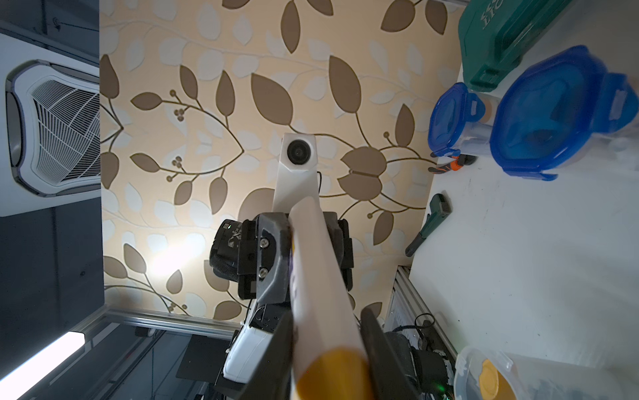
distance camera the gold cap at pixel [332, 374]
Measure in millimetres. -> The gold cap at pixel [332, 374] sits about 65 mm away.
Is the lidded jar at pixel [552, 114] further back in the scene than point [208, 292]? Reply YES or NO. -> NO
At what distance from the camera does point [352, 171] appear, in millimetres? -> Its depth is about 652 mm.
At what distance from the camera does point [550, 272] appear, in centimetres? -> Close to 27.5 cm.
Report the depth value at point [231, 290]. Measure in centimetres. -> Roughly 74.1 cm from the viewpoint.
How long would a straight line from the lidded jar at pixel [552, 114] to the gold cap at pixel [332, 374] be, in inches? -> Close to 8.3 in.
